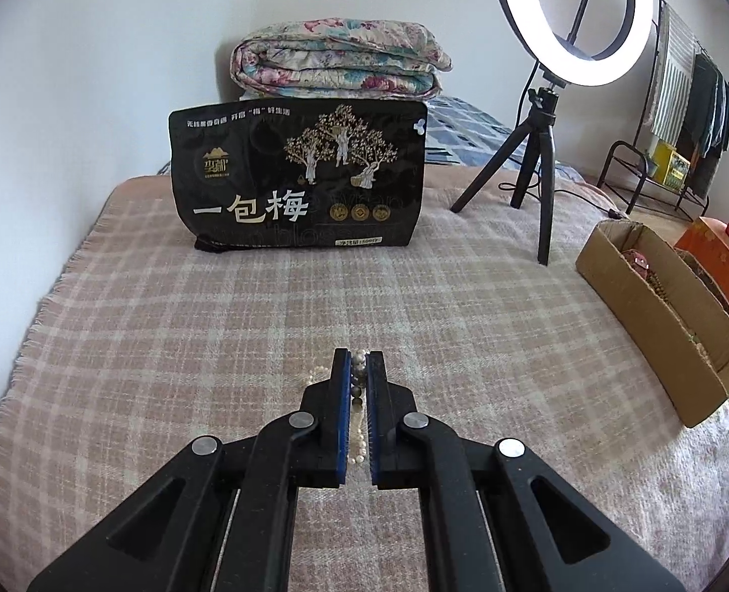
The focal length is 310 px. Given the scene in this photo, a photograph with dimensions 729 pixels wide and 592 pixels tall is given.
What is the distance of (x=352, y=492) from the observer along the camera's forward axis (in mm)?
153

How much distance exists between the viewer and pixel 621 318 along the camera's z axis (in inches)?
9.97

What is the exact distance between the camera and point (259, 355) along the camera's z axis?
0.213 meters

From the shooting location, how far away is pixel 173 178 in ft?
0.764

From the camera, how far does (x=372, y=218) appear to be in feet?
0.933

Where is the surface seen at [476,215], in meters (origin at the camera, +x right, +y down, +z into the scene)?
(0.147, -0.104, 0.379)

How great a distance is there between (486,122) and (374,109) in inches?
37.85

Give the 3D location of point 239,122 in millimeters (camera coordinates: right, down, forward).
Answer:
(-106, -147, 219)

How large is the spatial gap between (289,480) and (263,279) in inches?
9.16

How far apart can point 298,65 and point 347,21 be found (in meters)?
0.220

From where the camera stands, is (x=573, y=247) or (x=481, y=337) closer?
(x=481, y=337)

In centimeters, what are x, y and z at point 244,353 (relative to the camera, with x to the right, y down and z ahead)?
(-8.7, 4.2, 21.3)

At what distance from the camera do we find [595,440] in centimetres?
17.0

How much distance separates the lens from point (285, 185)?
0.262 meters

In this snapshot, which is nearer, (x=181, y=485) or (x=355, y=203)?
(x=181, y=485)

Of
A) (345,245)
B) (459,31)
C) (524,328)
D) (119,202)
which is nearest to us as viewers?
(524,328)

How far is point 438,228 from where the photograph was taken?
34.6cm

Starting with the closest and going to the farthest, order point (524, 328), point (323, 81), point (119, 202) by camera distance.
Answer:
point (524, 328)
point (119, 202)
point (323, 81)

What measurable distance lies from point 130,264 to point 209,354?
168 millimetres

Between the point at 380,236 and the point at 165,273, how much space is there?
0.218 meters

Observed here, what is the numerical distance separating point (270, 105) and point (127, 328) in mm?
227

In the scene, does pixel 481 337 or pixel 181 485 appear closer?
pixel 181 485

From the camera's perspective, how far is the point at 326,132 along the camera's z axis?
9.22 inches
